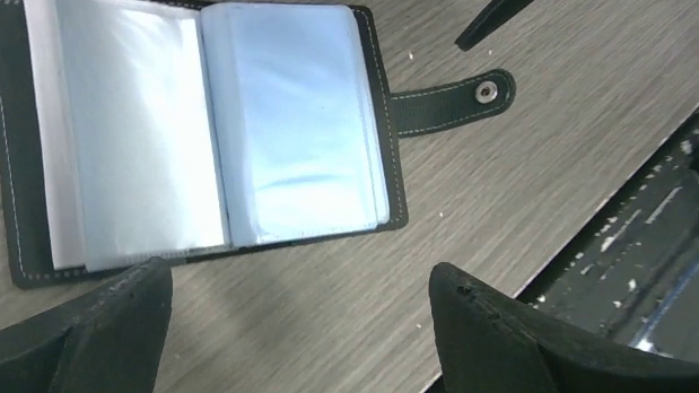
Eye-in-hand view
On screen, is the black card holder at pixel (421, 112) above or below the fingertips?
above
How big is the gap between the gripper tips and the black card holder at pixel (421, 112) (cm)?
11.7
